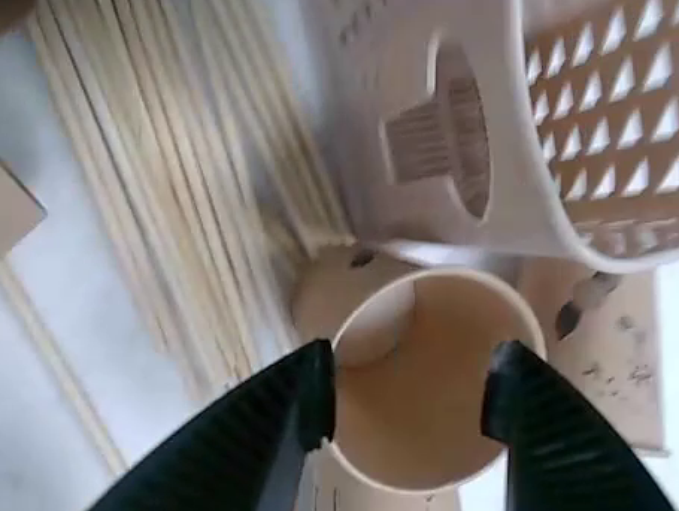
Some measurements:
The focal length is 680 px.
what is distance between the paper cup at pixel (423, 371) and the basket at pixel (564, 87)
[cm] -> 11.9
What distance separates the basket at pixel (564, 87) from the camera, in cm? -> 25.5
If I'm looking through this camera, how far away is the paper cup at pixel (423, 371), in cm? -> 25.4
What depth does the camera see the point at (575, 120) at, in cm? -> 25.0
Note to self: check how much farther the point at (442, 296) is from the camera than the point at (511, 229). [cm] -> 8.0
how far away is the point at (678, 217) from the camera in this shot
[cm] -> 19.3
